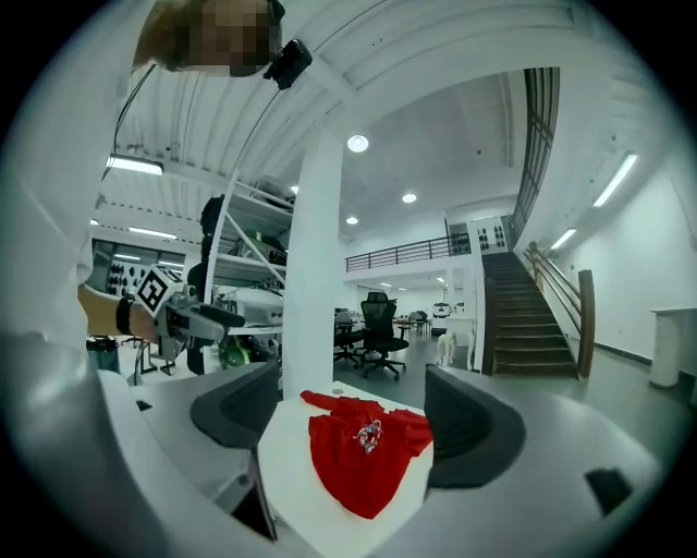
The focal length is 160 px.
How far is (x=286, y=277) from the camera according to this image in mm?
1004

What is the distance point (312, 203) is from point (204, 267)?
740 millimetres

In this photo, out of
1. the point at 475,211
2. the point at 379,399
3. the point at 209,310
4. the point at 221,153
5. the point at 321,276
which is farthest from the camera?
the point at 475,211

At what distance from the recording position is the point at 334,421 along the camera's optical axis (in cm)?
45.9

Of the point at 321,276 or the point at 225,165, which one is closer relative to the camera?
the point at 321,276

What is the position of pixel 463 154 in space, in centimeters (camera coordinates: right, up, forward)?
(355.6, 402.2, 364.0)

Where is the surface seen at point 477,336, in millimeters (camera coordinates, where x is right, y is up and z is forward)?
(1727, -692, 1804)

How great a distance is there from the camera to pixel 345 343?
8.041 ft

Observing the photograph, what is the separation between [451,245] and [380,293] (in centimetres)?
485.8

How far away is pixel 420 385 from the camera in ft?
5.483

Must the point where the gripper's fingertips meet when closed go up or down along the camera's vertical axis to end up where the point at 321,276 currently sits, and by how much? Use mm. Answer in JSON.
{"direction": "up", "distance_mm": 102}

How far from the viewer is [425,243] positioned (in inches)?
239.53

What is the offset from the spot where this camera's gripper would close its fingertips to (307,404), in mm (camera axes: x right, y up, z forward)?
(-168, -467, 499)

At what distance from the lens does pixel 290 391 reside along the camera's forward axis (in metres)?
0.859

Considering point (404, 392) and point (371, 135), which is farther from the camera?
point (371, 135)

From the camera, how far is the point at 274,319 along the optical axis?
3.486 ft

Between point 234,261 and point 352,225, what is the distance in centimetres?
724.3

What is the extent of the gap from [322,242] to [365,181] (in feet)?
17.977

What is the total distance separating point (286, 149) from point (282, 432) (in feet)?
7.571

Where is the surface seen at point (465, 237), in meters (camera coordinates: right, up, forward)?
(4.460, 1.802, 5.332)

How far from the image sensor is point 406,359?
263.9 centimetres

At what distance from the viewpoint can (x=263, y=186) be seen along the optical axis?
980mm

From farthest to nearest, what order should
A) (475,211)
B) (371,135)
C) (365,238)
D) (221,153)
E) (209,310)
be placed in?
(365,238), (475,211), (371,135), (221,153), (209,310)

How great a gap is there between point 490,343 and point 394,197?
19.783 ft

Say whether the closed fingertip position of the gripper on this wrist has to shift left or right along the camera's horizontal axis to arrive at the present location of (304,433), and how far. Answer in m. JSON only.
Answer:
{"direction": "left", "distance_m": 0.139}

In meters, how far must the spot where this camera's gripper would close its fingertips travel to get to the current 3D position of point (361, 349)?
3.063

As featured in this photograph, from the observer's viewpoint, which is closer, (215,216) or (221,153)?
(215,216)
